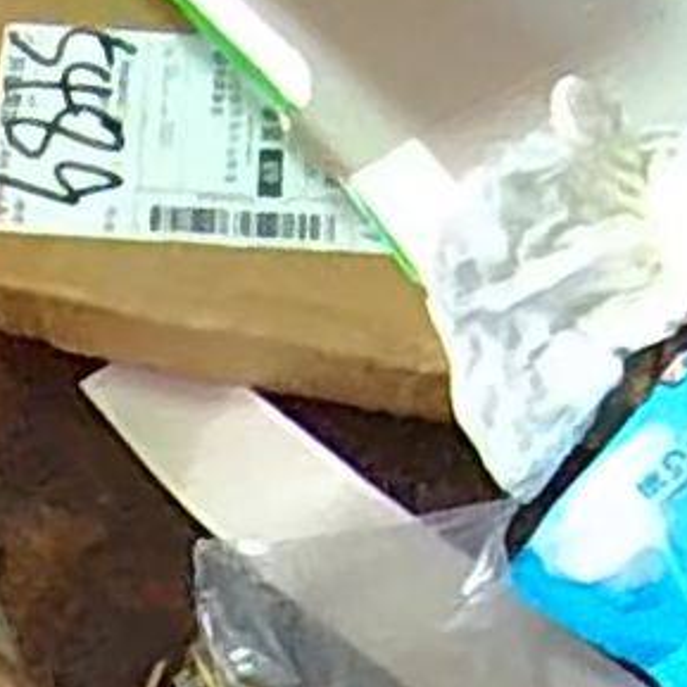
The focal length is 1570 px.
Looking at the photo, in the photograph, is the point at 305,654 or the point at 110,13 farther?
the point at 110,13

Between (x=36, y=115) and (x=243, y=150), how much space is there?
64mm

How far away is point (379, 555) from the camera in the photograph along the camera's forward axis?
43.1cm

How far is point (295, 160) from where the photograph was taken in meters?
0.469

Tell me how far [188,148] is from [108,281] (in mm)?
52

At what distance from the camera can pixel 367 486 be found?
437mm

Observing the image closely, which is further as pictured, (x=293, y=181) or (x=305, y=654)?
(x=293, y=181)

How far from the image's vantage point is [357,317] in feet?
1.471

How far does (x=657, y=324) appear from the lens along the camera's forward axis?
426 mm

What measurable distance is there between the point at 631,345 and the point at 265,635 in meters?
0.127

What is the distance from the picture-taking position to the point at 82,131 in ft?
1.531

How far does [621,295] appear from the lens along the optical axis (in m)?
0.437

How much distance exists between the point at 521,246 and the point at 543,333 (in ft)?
0.087

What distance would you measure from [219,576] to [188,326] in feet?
0.232

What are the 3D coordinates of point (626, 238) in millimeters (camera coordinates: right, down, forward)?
(79, -29, 441)

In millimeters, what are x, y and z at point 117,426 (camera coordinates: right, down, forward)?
(-67, 25, 465)

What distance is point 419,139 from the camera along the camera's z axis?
0.458 meters

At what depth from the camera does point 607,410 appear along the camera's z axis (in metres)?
0.435

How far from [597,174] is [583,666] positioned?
135 mm

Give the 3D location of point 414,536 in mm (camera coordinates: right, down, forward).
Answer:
(19, 52, 428)

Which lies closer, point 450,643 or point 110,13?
point 450,643
